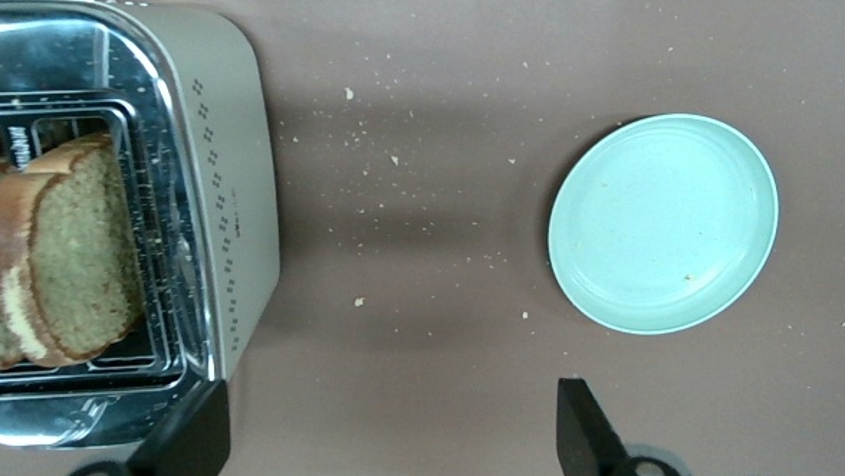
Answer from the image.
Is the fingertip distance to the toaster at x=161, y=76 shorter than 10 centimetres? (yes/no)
No

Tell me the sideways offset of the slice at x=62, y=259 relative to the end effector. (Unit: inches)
That's 6 inches left.

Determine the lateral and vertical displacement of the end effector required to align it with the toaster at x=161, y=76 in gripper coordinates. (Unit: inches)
Shift 5 inches left and 4 inches up.

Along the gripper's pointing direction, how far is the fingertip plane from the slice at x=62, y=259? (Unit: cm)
About 10 centimetres, forward only.

